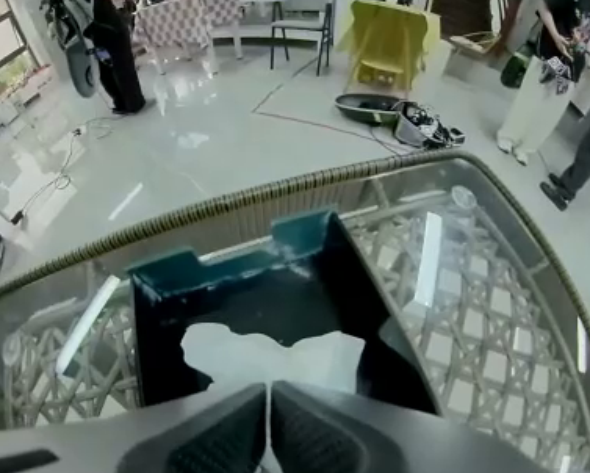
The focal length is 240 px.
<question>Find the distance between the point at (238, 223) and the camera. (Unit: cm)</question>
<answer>22.0 cm</answer>
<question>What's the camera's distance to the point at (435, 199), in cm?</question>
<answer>24.3 cm</answer>
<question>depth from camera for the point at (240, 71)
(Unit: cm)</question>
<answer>207.1 cm</answer>
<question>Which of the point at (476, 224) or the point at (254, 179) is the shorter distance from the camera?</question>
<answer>the point at (476, 224)</answer>
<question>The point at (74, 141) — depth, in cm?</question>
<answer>148.1 cm</answer>
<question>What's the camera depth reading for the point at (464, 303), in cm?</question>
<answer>18.0 cm</answer>
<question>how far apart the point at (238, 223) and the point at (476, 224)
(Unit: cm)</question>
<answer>24.8 cm</answer>
